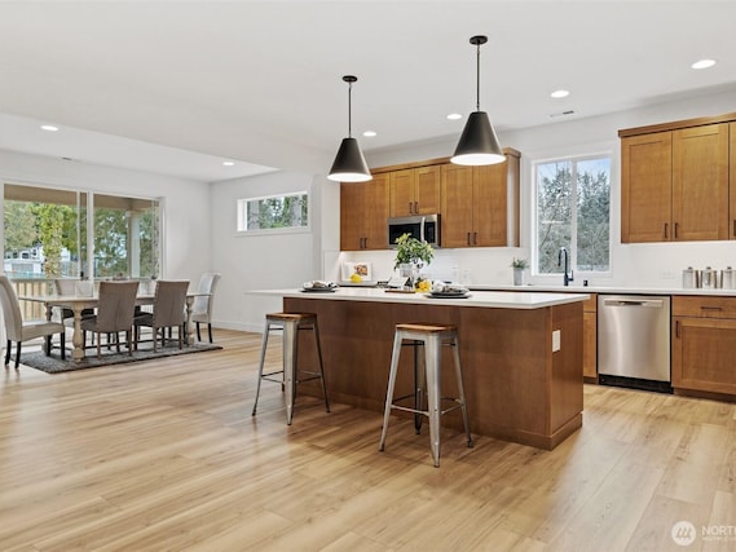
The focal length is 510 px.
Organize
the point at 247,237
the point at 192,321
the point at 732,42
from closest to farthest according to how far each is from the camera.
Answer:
the point at 732,42 < the point at 192,321 < the point at 247,237

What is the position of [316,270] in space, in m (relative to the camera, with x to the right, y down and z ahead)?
(-0.69, -0.07, 6.79)

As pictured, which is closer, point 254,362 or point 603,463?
point 603,463

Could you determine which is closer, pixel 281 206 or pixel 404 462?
pixel 404 462

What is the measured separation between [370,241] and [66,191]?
15.6ft

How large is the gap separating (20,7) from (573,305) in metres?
3.94

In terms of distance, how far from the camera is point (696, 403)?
13.1ft

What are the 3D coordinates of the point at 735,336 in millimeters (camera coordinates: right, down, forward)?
(2891, 478, 3932)

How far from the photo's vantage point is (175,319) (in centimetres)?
670

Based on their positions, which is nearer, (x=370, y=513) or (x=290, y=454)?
(x=370, y=513)

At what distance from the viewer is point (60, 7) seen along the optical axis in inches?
122

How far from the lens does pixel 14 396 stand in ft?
14.2

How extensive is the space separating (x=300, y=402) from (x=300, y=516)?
74.8 inches

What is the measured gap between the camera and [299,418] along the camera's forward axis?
362 cm

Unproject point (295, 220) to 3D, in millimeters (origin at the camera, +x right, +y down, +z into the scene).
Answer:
(-1170, -902, 8216)

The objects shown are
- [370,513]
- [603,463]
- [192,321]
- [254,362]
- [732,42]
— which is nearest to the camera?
[370,513]

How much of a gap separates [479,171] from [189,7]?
3.50 meters

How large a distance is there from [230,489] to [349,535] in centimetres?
74

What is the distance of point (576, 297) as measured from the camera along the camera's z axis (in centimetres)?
322

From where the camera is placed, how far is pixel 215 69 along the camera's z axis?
4025 mm

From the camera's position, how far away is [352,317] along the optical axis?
12.8ft

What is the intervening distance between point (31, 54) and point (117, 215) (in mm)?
4885

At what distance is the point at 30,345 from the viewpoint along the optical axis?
286 inches
